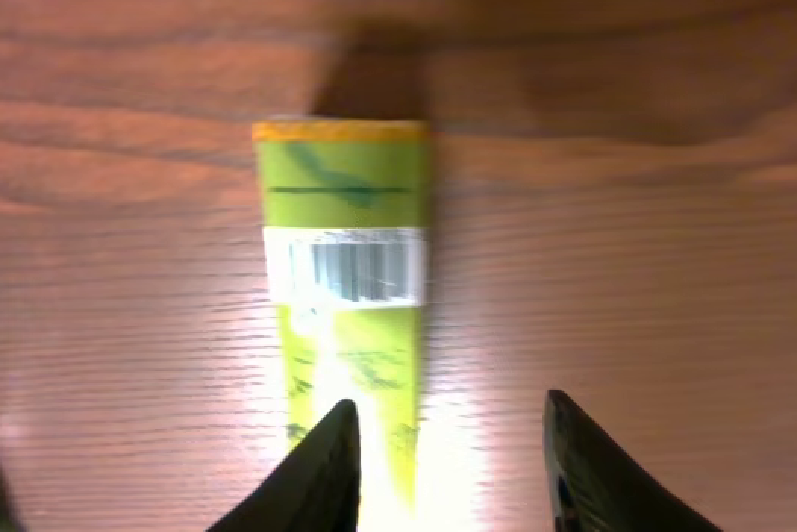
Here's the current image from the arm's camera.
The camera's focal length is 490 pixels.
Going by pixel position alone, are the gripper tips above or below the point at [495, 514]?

above

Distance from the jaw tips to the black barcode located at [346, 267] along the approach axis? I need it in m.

0.035 m

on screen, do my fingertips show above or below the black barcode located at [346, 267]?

below

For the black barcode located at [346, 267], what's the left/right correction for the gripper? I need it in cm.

2.3 cm to the left

